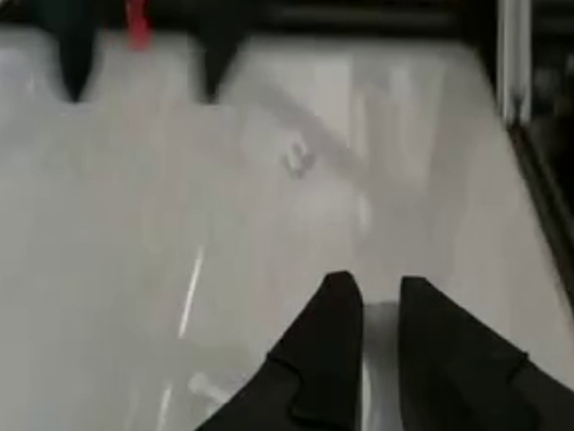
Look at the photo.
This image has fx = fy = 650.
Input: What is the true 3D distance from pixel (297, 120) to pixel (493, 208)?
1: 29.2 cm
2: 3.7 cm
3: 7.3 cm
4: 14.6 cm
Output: 4: 14.6 cm
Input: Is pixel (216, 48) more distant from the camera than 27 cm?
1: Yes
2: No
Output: 2: No
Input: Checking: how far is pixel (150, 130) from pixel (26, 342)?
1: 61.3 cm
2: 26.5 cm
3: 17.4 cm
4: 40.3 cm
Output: 3: 17.4 cm
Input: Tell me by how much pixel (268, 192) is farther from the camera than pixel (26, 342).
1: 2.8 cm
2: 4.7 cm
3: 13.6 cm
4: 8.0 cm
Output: 4: 8.0 cm
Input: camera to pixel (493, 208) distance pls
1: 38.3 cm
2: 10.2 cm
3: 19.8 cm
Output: 1: 38.3 cm
